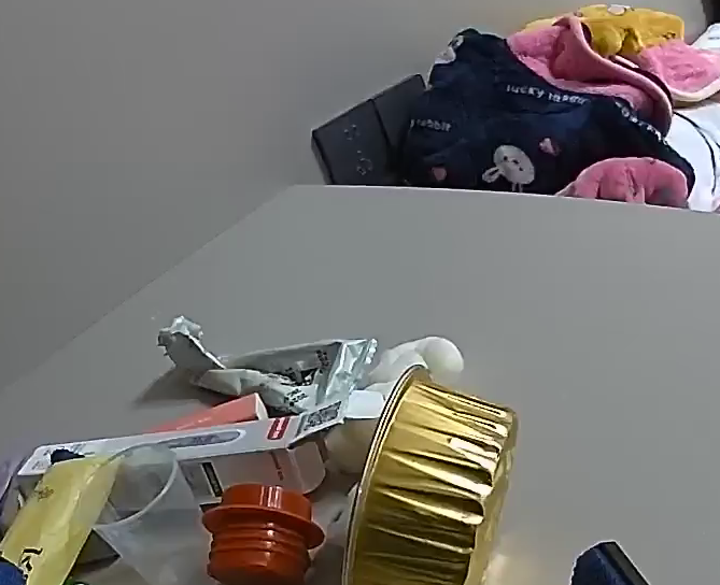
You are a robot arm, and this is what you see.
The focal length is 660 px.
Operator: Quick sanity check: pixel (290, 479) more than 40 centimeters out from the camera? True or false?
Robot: false
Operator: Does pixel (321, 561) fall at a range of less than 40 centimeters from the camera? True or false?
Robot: true
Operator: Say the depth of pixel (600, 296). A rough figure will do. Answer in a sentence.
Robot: The camera is 33 centimeters from pixel (600, 296).
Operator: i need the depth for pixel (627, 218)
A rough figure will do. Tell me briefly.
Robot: Somewhere near 39 centimeters.
